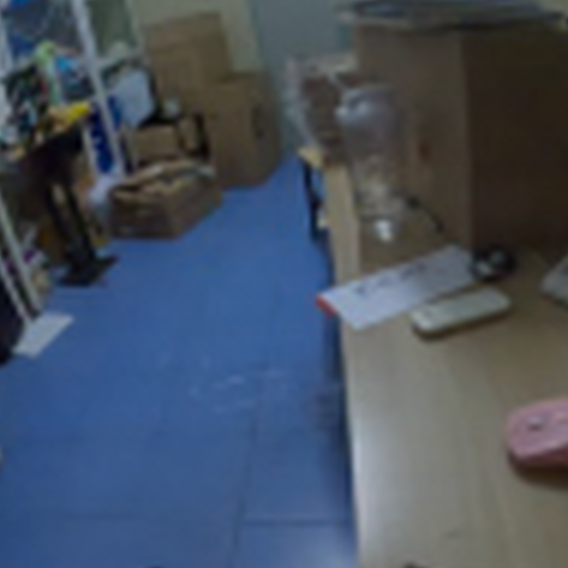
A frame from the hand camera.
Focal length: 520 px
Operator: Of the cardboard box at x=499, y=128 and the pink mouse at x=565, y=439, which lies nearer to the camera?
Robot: The pink mouse
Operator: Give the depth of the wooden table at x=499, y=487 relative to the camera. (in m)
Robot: 0.363 metres
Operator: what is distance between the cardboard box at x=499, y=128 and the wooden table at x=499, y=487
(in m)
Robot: 0.428 metres
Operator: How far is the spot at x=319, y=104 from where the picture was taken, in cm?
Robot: 109.8 centimetres
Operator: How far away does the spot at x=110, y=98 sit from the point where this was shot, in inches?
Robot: 123.6 inches
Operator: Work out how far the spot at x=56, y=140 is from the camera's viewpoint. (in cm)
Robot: 269.4 centimetres
